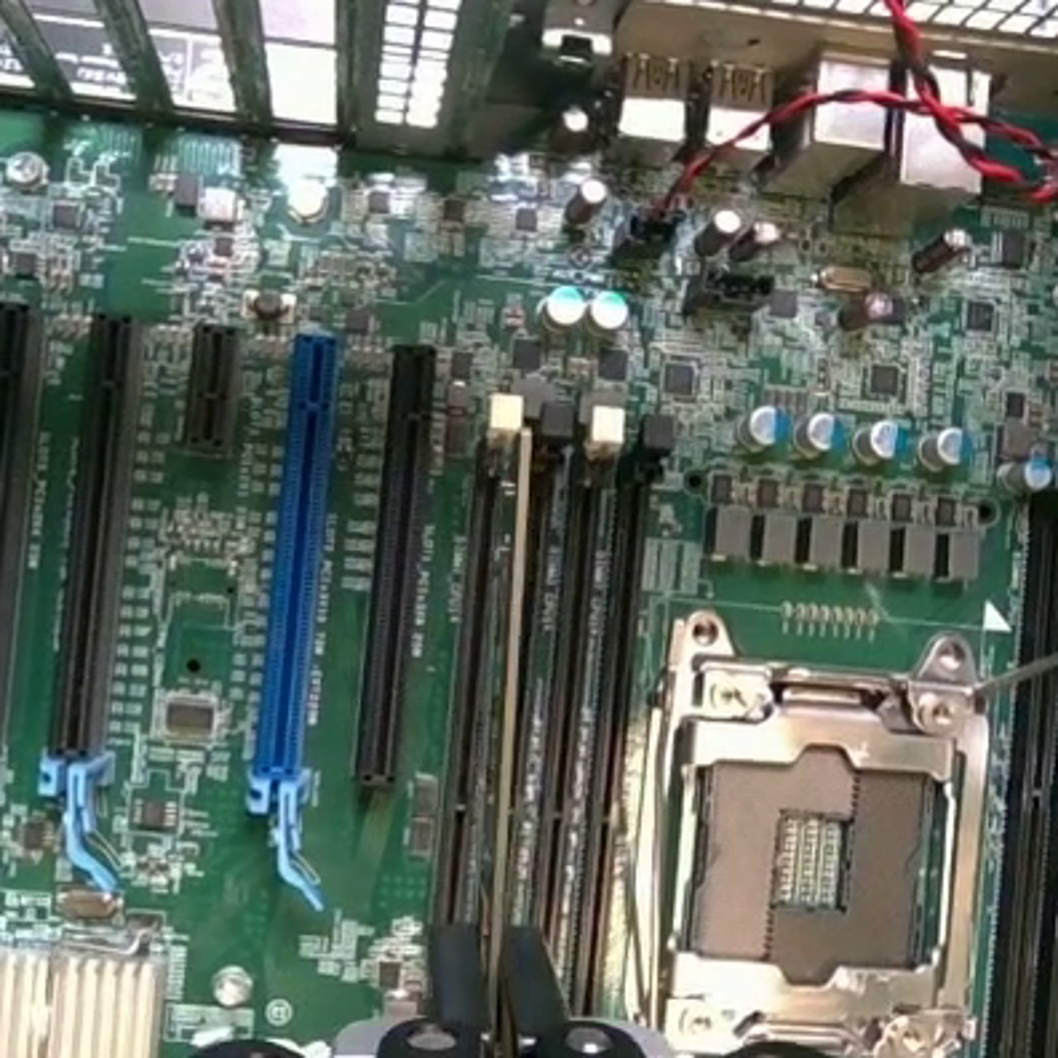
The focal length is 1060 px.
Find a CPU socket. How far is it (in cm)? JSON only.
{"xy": [813, 832], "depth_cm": 22.8}
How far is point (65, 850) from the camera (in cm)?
20.5
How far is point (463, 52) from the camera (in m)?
0.181
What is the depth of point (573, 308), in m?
0.219
